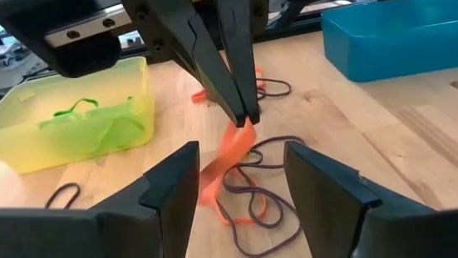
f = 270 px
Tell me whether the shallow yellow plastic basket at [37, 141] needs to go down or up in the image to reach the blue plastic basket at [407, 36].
up
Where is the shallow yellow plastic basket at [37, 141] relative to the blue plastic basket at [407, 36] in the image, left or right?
left
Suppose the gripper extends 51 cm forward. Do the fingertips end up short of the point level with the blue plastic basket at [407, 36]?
Nope
